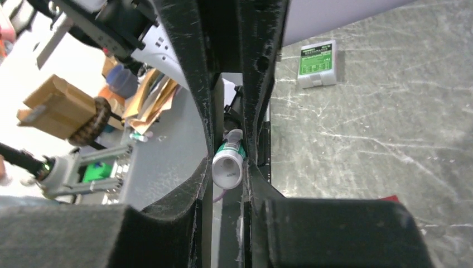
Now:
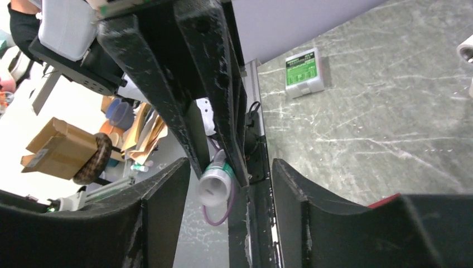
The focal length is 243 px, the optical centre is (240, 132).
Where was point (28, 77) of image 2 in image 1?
[30, 28]
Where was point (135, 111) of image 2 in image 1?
[140, 79]
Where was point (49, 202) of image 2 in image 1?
[44, 159]
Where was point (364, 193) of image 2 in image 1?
[361, 191]
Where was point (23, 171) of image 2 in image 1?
[18, 124]
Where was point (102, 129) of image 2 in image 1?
[102, 93]
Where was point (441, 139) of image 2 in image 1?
[445, 149]
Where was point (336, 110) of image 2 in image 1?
[345, 106]
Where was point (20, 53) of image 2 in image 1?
[24, 2]
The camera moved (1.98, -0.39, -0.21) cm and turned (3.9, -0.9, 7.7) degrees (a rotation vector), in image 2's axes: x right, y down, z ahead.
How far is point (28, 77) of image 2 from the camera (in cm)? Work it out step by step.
In image 1: (30, 28)
Lens distortion: small
Without the rotation = (30, 28) rotated by (-3.9, 0.9, -7.7) degrees = (31, 76)
Parallax in x = 31 − 28 = 3 px, too small to triangulate
Depth ≈ 237.4 cm
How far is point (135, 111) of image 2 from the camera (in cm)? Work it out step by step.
In image 1: (140, 79)
Lens distortion: small
Without the rotation = (140, 79) rotated by (-3.9, 0.9, -7.7) degrees = (140, 110)
Parallax in x = 140 − 135 = 5 px, too small to triangulate
Depth ≈ 98.9 cm
